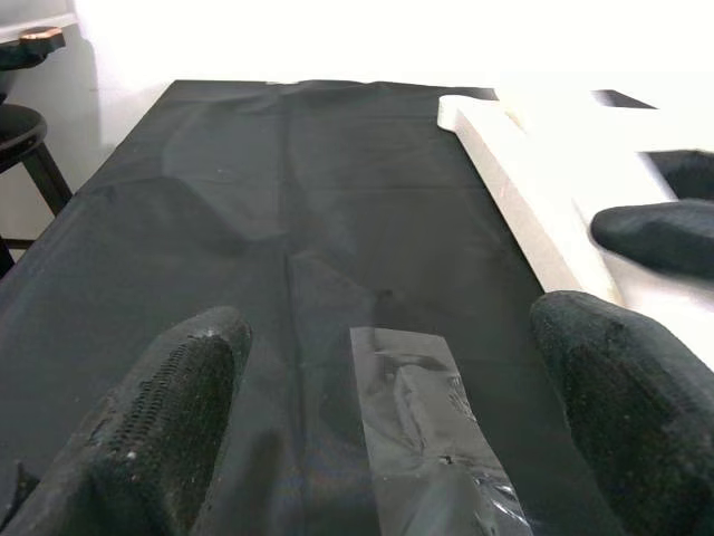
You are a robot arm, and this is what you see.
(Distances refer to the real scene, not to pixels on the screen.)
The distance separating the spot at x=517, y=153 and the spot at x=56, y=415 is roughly forty-two centimetres.
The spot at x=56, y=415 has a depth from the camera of twenty-two centimetres.
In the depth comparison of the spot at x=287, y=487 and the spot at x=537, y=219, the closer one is the spot at x=287, y=487.
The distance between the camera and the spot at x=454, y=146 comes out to fifty-five centimetres.
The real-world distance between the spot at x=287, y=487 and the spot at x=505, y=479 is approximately ten centimetres.
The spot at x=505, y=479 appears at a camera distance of twenty centimetres.
